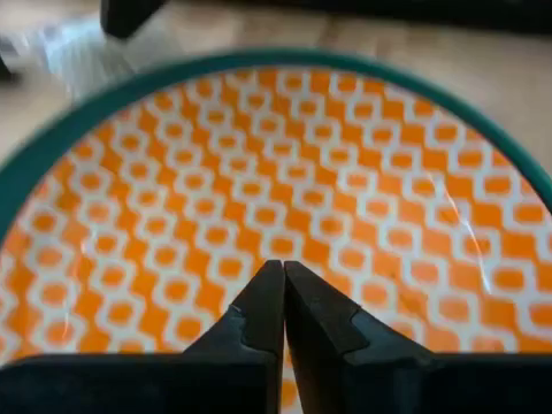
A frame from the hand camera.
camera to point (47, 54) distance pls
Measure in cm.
23.9 cm
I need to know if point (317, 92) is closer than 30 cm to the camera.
Yes
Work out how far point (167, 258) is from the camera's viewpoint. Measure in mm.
159 mm
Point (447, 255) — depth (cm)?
15.9 cm
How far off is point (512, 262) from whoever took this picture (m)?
0.152 m
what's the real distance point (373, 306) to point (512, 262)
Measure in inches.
2.3 in
